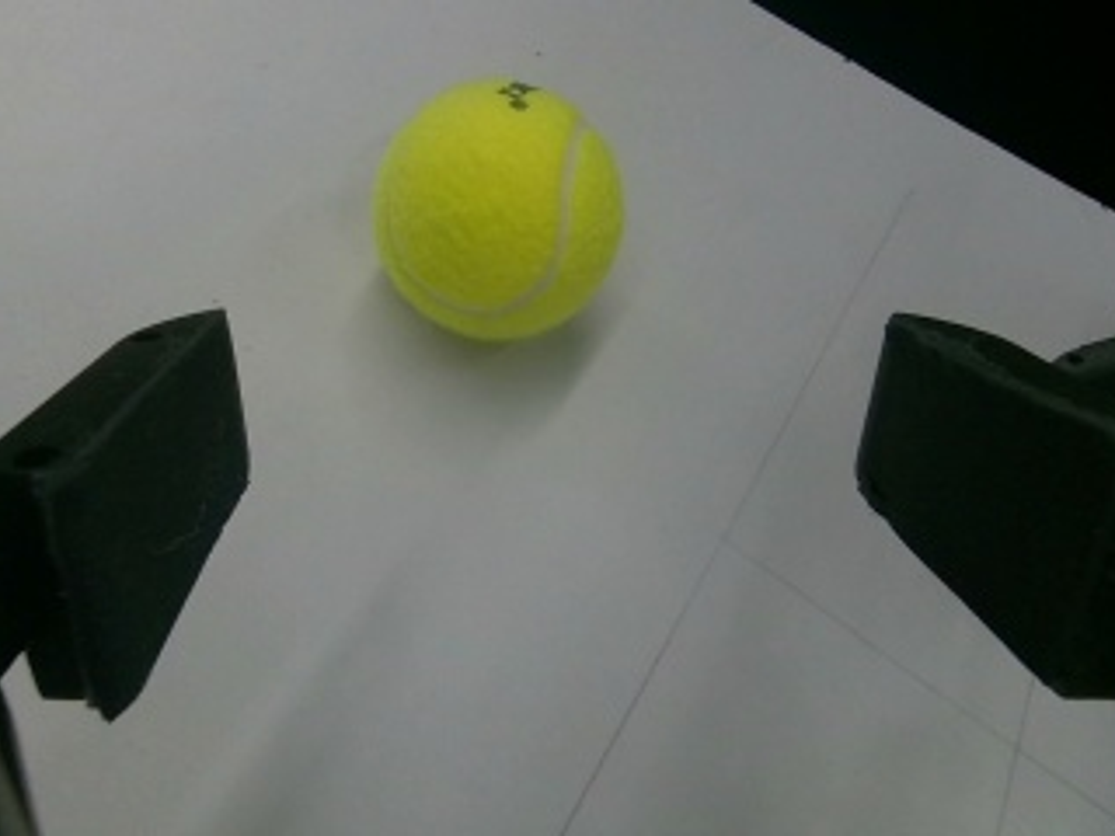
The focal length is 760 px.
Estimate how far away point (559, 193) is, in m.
0.177
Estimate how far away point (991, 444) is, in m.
0.079
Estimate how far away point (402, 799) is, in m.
0.161
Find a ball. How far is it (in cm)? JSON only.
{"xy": [500, 210], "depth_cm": 17.4}
